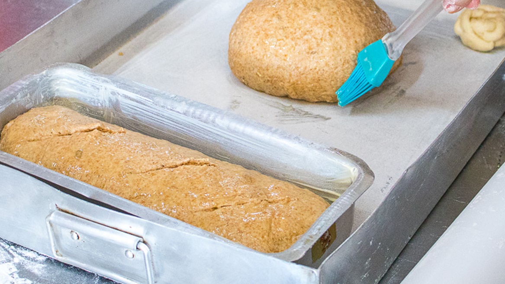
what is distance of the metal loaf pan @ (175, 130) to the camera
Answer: Depth: 89.4 centimetres.
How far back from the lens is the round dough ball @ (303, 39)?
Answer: The round dough ball @ (303, 39) sits about 99.4 centimetres away.
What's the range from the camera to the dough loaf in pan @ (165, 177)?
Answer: Looks like 83.2 centimetres.
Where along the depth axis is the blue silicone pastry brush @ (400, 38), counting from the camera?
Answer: 94.1 centimetres.
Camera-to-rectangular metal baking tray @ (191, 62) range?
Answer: It's 105.0 centimetres away.
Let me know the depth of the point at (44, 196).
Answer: Somewhere near 78.5 centimetres.
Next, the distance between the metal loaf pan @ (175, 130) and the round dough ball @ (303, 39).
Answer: Somewhere around 16.2 centimetres.
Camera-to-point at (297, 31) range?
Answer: Maybe 99.9 centimetres.
